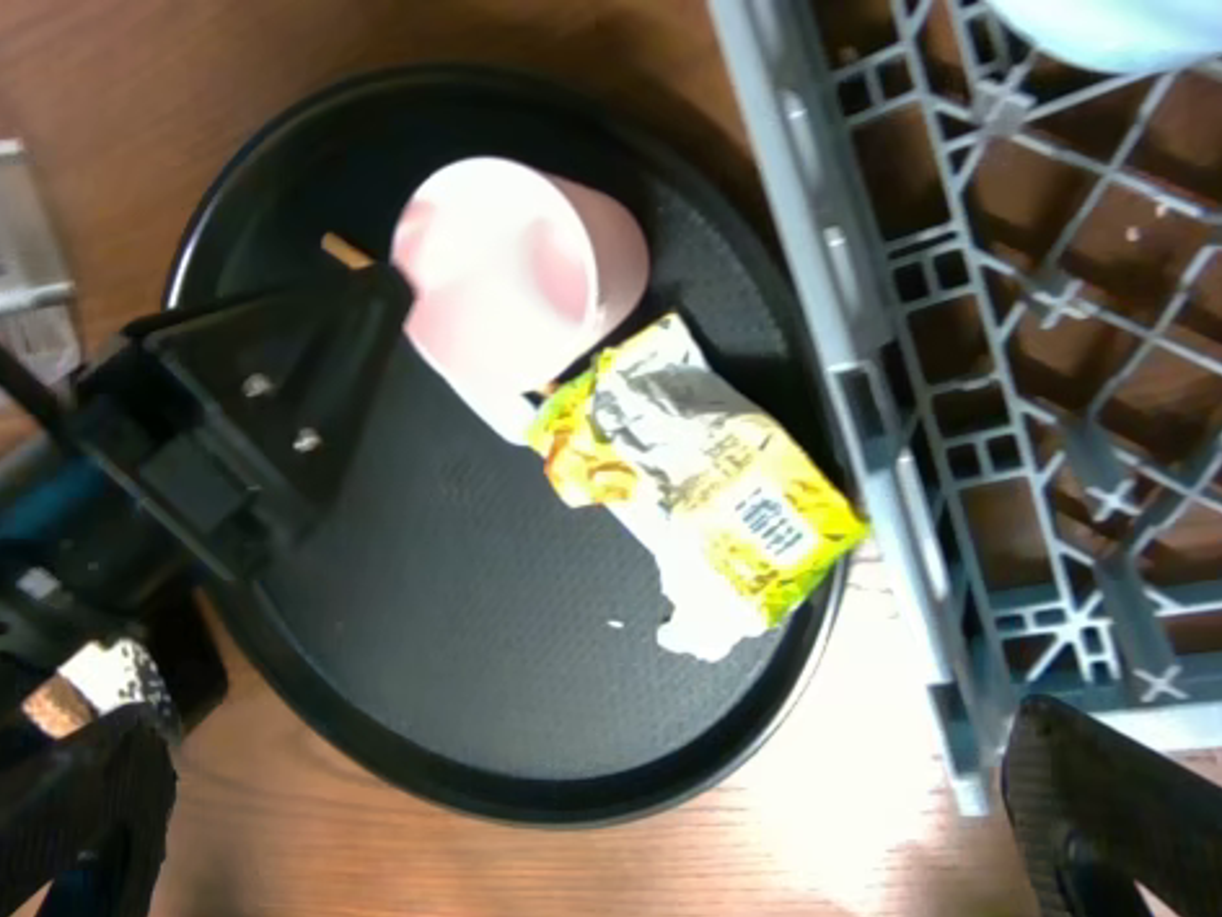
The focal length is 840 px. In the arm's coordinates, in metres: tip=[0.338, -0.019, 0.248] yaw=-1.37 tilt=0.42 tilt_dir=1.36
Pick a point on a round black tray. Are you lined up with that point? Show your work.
Round black tray: pixel (420, 630)
Spot straight below the gripper: (840, 397)
Error right in the picture ≈ -0.203 m
Error up in the picture ≈ -0.142 m
Picture right, in the arm's axes = (cos(yaw), sin(yaw)) = (cos(-1.37), sin(-1.37)) = (0.199, -0.980)
Picture up, in the arm's axes = (-sin(yaw), cos(yaw)) = (0.980, 0.199)
Move = error right · picture right + error up · picture up = -0.203 · (0.199, -0.980) + (-0.142) · (0.980, 0.199) = (-0.180, 0.171) m
New position = tip + move = (0.338, -0.019) + (-0.180, 0.171) = (0.158, 0.152) m
Distance to move = √((-0.180)² + 0.171²) = 0.248 m
Lined up (within 0.02 m)? 0.248 ≥ 0.02, so no
